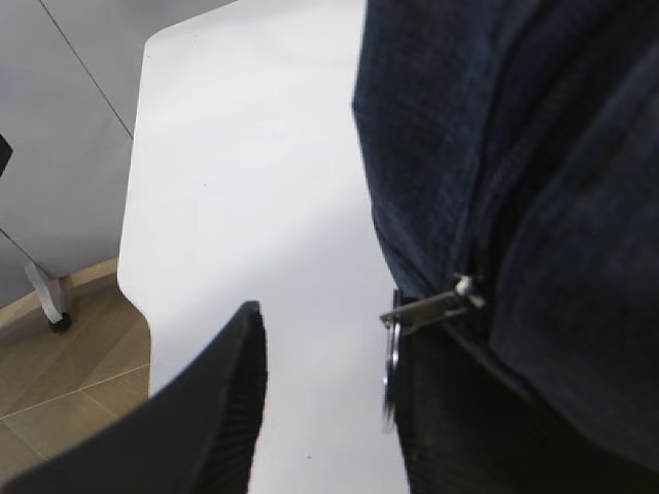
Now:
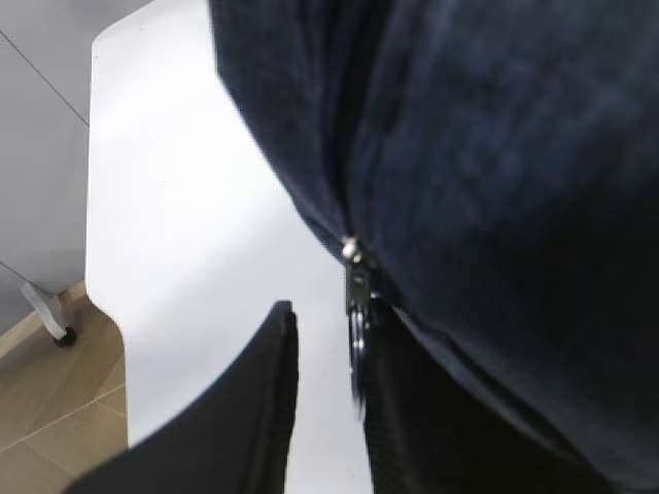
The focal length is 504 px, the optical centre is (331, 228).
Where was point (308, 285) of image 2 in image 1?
[343, 309]
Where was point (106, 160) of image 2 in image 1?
[150, 156]
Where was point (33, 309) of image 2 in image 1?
[33, 289]
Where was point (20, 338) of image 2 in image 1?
[15, 315]
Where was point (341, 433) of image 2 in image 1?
[365, 461]
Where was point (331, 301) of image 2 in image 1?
[365, 327]
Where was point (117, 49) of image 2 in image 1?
[172, 52]
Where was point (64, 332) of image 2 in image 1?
[60, 317]
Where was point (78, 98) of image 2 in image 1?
[115, 90]
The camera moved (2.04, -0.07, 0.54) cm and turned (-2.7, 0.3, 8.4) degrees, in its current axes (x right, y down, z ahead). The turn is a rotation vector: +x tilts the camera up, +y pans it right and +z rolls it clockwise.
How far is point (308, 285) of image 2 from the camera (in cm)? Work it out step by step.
In image 1: (343, 309)
Lens distortion: small
Without the rotation = (343, 309) rotated by (2.7, -0.3, -8.4) degrees = (350, 282)
Parallax in x = 350 − 308 = 42 px
Pixels from centre = 350 − 331 = 19 px
Depth = (focal length × move right − pixels from centre × move ahead) / parallax = (504 × 2.04 − 19 × 0.54) / 42 = (1028.16 − 10.26) / 42 = 1017.9 / 42 = 24.2 cm
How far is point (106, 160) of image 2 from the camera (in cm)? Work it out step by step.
In image 1: (150, 156)
Lens distortion: small
Without the rotation = (150, 156) rotated by (2.7, -0.3, -8.4) degrees = (135, 159)
Parallax in x = 135 − 106 = 29 px
Pixels from centre = 135 − 331 = -196 px
Depth = (focal length × move right − pixels from centre × move ahead) / parallax = (504 × 2.04 − (-196) × 0.54) / 29 = (1028.16 − (-105.84)) / 29 = 1134 / 29 = 39.1 cm
